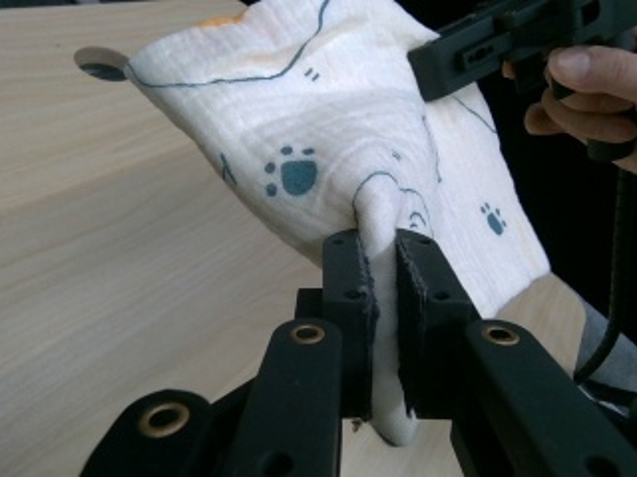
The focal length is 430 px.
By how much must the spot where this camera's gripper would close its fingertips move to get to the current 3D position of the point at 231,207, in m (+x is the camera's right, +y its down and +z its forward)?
(-0.086, -0.032, 0.243)

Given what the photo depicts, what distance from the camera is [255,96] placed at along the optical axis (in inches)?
4.47

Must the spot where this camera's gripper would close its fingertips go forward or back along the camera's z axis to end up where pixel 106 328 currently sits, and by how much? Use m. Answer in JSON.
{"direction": "forward", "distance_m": 0.147}

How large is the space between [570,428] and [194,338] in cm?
25.7

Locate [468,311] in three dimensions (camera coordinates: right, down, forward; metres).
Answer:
(0.025, 0.012, 0.071)

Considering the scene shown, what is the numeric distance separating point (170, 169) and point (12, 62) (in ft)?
0.496

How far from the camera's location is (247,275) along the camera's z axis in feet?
1.057

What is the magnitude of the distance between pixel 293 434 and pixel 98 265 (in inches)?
10.56

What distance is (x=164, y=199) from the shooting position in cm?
33.1

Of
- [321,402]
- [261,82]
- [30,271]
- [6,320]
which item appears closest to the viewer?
[321,402]

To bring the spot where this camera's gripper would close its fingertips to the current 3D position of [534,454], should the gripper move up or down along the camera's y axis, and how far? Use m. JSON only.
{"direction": "down", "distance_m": 0.017}

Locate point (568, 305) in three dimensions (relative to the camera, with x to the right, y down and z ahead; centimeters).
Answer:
(28.2, 7.5, 47.2)

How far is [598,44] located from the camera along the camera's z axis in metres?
0.196

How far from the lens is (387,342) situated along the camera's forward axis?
0.087 metres

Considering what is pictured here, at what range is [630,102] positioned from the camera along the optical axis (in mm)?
219

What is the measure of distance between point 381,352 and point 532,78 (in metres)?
0.213

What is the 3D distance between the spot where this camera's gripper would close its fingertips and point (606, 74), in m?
0.163

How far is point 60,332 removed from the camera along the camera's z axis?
0.248 metres

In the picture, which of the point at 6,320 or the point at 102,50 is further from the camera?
the point at 102,50

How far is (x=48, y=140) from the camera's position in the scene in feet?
1.056

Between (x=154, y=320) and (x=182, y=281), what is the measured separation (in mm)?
35

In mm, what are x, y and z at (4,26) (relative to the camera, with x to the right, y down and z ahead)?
(-264, -179, 372)

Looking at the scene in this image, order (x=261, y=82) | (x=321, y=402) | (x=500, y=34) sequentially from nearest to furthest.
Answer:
(x=321, y=402) → (x=261, y=82) → (x=500, y=34)

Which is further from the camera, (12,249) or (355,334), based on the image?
(12,249)

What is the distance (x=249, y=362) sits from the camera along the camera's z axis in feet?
0.926

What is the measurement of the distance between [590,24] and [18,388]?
1.059ft

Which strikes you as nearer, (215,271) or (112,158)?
(215,271)
